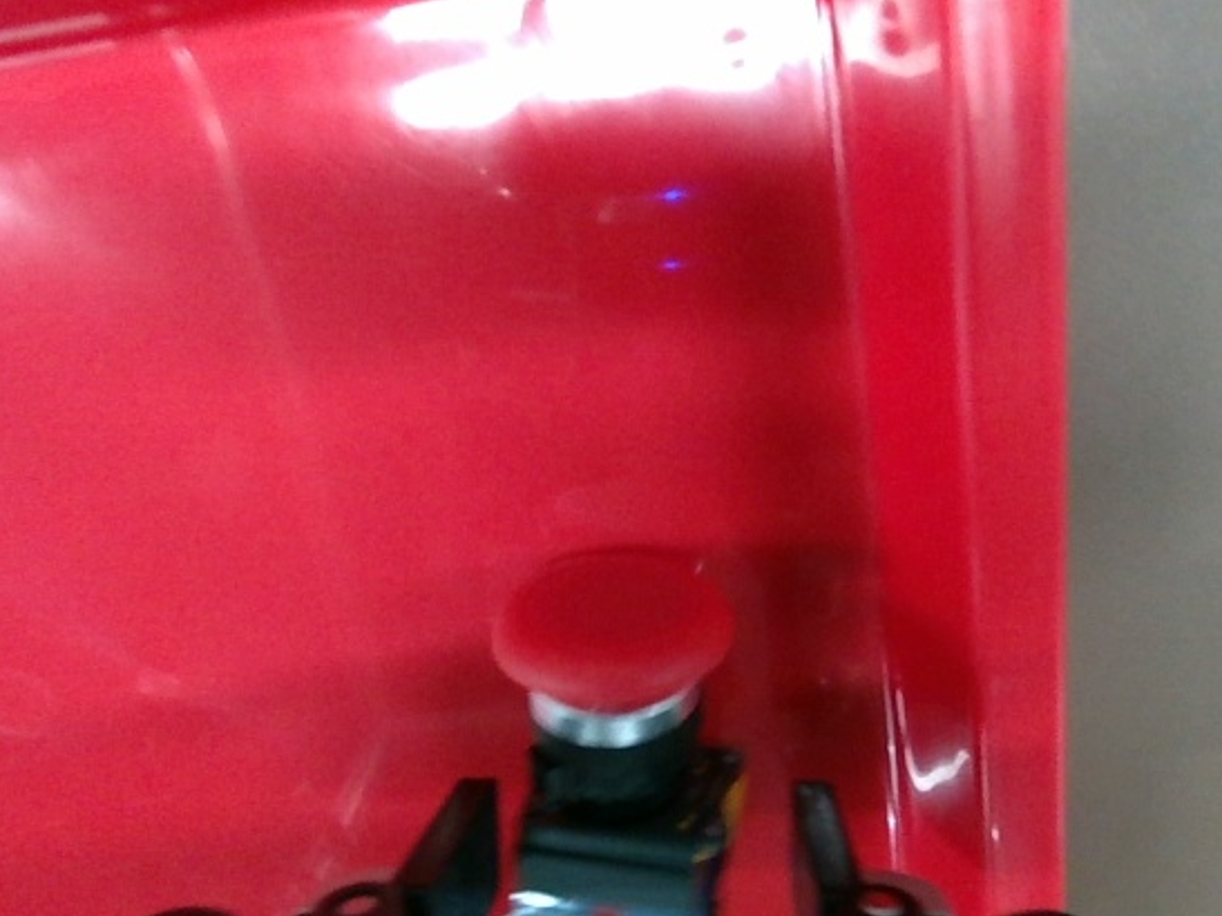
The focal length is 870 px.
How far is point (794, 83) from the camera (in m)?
0.128
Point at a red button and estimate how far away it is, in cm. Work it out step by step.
Location: (611, 633)
Opposite edges: (491, 649), (733, 616)
Size in pixels = sqrt((733 - 491)^2 + (649 - 616)^2) = 244 px
Real size ≈ 4.3 cm
Distance = focal length * real size / size in pixels = 870 * 4.3 / 244 = 15.3 cm
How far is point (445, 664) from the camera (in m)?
0.167
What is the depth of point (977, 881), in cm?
15.5
